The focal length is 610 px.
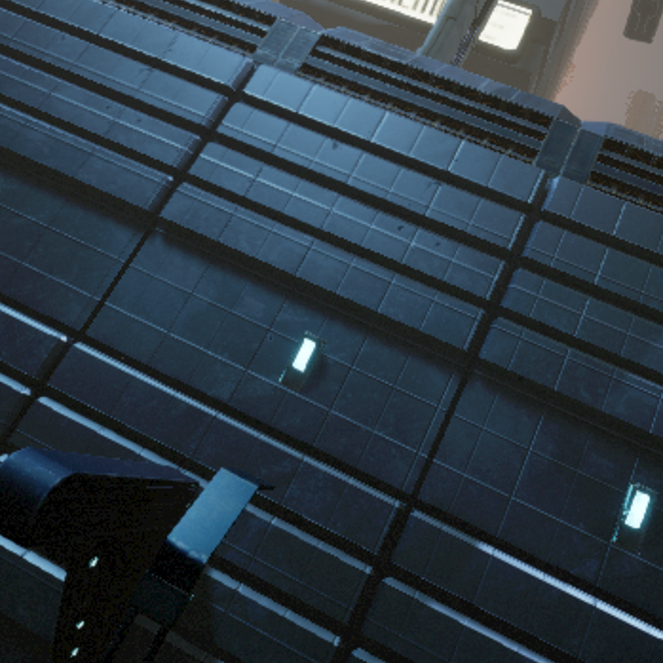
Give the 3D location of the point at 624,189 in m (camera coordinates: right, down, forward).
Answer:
(5.43, -2.65, 10.41)

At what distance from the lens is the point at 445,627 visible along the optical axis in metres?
8.51

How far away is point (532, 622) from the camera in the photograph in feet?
27.3

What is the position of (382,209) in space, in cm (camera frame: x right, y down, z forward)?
(94, -217, 1045)

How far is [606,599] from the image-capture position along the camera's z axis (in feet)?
28.3

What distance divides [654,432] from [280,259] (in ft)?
21.1

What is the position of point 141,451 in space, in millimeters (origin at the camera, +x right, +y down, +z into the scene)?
(-2752, 1716, 9852)

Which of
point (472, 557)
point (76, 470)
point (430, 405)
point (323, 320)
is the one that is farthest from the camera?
point (323, 320)

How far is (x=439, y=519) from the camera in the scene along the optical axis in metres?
9.26

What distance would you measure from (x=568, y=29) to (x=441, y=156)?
2634 cm

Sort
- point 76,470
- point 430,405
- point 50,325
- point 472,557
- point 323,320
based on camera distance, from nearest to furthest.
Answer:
1. point 76,470
2. point 472,557
3. point 430,405
4. point 323,320
5. point 50,325

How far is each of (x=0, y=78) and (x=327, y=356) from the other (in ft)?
27.6

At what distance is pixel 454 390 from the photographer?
31.1ft

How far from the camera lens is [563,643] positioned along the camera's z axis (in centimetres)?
821

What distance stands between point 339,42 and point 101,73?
180 inches

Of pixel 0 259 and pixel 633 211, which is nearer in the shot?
pixel 633 211

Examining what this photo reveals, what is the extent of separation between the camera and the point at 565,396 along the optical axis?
8.99 metres

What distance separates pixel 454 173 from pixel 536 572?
635 cm

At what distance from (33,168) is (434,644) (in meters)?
10.4

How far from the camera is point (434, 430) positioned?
938 cm

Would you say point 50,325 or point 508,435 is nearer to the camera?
point 508,435

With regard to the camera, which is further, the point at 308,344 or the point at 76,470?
the point at 308,344

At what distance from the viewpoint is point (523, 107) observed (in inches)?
425
